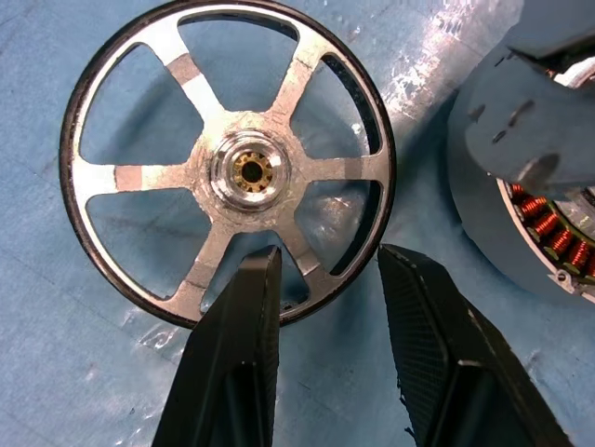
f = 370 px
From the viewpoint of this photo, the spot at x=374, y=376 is 11.6 cm away.
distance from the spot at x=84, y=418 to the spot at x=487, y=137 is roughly 13.3 cm
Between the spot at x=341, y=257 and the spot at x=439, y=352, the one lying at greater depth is the spot at x=341, y=257.
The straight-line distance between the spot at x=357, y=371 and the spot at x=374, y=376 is 0.6 cm.
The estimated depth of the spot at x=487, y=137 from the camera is 6.8 cm.
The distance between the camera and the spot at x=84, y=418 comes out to 11.2 cm.
